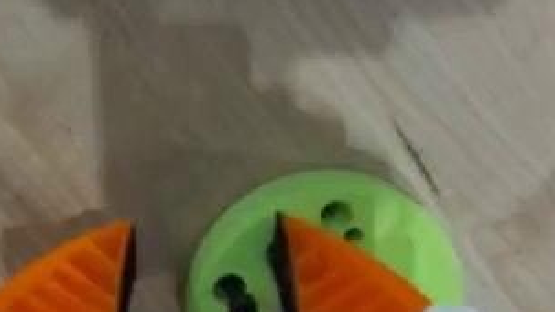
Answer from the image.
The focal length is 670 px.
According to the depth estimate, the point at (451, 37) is 215 millimeters from the camera.
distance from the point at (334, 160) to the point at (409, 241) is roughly 34 millimeters
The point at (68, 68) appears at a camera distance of 189 millimeters.
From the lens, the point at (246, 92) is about 203 millimeters away.
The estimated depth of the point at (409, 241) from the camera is 205 millimeters.
